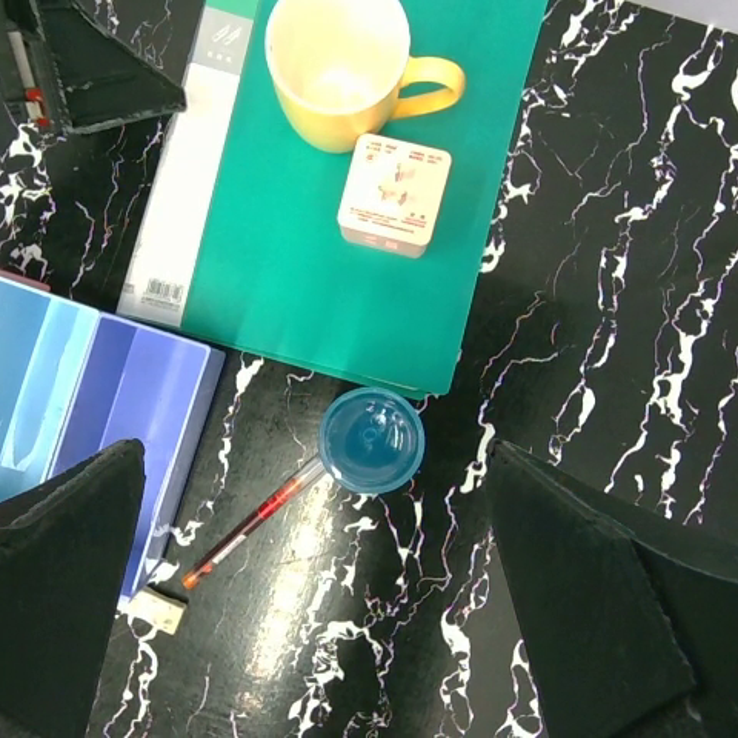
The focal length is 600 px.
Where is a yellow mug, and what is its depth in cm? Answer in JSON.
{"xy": [339, 60], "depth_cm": 39.1}
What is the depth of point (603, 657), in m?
0.088
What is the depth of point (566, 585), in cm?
10.1
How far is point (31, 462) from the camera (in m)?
0.450
